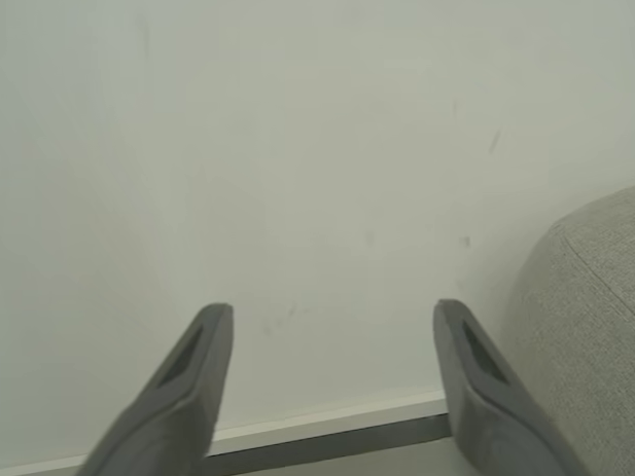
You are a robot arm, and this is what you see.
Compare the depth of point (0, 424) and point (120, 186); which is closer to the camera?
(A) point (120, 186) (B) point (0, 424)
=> A
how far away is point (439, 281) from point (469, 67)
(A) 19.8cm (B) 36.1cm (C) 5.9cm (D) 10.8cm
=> A
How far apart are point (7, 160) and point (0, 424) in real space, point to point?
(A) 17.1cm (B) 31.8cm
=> B
